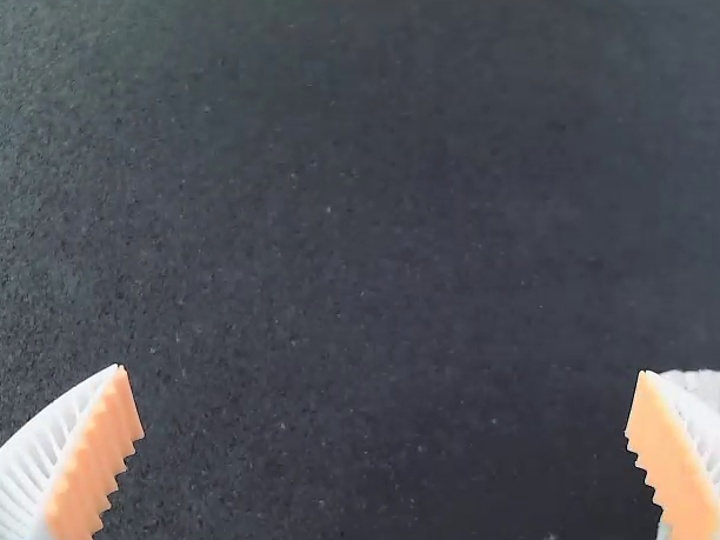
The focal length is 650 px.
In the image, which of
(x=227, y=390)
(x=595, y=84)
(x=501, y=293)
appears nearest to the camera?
(x=227, y=390)

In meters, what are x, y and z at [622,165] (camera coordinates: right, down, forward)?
(0.127, -0.051, 0.289)

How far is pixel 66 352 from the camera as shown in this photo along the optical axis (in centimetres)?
21.1

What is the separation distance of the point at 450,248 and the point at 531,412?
72 millimetres

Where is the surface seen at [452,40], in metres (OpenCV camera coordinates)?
(0.048, -0.121, 0.322)

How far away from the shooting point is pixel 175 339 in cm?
22.0

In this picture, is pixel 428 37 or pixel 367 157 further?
pixel 428 37

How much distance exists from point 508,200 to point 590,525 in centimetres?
13.8

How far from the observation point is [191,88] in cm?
28.3

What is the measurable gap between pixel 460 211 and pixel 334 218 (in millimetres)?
51

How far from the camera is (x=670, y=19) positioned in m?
0.377

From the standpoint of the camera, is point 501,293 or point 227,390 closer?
point 227,390

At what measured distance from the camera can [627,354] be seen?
23.6 cm

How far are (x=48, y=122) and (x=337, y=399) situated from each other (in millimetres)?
188

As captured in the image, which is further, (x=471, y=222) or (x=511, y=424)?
(x=471, y=222)

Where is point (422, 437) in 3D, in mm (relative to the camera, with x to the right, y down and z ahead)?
(21, 56, 211)

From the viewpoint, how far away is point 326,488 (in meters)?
0.199

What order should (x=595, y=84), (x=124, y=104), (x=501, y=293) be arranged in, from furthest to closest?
(x=595, y=84) > (x=124, y=104) > (x=501, y=293)

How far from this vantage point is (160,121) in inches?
10.67

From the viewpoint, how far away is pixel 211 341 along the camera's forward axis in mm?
221

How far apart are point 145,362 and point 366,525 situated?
3.68 inches

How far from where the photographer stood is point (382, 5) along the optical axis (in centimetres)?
33.2

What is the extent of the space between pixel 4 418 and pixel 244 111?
0.553 feet
